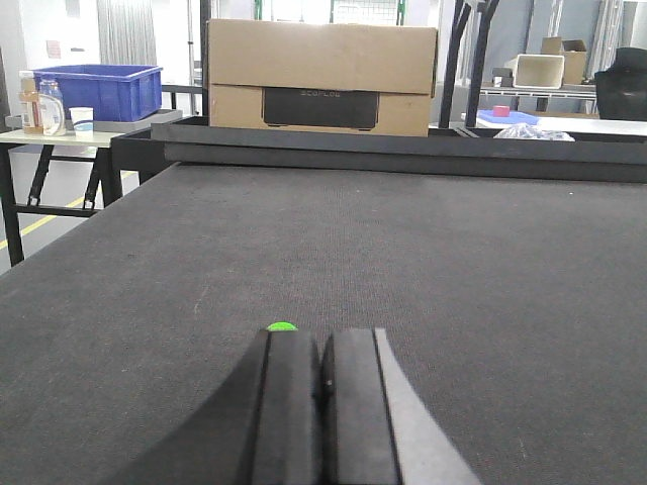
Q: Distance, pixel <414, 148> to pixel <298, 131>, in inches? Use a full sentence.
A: Pixel <414, 148> and pixel <298, 131> sit about 9.7in from each other.
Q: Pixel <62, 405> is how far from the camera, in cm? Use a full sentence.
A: Measured from the camera, pixel <62, 405> is 33.6cm away.
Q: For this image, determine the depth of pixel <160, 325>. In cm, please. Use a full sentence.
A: Relative to the camera, pixel <160, 325> sits at a depth of 43.8cm.
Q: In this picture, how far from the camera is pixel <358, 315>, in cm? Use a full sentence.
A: From the lens, pixel <358, 315> is about 46.6cm away.
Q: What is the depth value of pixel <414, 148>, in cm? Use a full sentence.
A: Looking through the camera, pixel <414, 148> is about 104.5cm away.
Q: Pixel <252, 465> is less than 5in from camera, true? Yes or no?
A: yes
